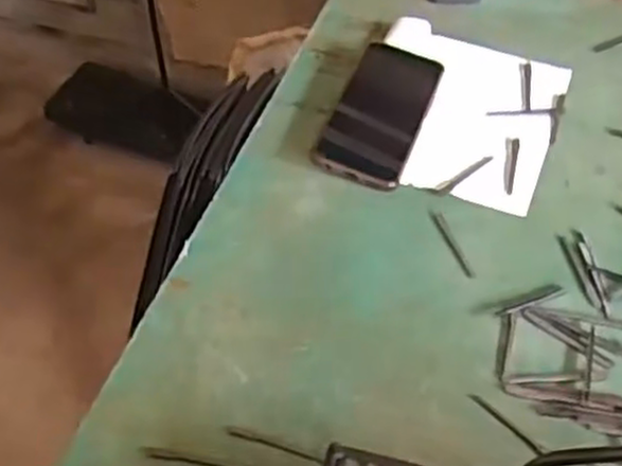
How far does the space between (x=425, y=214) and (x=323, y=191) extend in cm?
8.2

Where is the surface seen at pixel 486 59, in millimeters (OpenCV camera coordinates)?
(166, -163, 756)

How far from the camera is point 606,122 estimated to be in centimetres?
71.2

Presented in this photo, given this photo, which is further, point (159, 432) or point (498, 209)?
point (498, 209)

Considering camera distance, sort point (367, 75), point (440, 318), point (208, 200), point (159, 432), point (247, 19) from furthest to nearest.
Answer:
point (247, 19)
point (367, 75)
point (208, 200)
point (440, 318)
point (159, 432)

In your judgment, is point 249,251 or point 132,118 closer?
point 249,251

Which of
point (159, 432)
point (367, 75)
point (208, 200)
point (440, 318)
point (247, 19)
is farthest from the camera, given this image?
point (247, 19)

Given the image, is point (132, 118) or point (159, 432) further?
point (132, 118)

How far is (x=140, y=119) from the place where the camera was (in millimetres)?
1546

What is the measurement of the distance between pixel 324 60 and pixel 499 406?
383 millimetres

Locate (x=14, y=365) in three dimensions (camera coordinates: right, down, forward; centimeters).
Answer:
(-46.1, 20.7, 122.0)

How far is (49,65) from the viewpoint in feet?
5.576

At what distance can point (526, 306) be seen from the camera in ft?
1.882

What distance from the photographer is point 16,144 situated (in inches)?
62.48

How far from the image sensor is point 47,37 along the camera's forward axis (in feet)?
5.502

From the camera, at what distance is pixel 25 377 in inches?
47.65

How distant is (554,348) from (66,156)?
1218 millimetres

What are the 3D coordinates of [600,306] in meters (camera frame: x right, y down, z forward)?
(0.206, 0.052, 0.574)

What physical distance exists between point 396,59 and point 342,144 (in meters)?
0.128

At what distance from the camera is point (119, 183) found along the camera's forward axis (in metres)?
1.482

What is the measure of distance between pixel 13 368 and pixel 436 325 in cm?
86.8

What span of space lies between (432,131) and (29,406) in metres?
0.806

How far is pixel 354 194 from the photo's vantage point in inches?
25.09
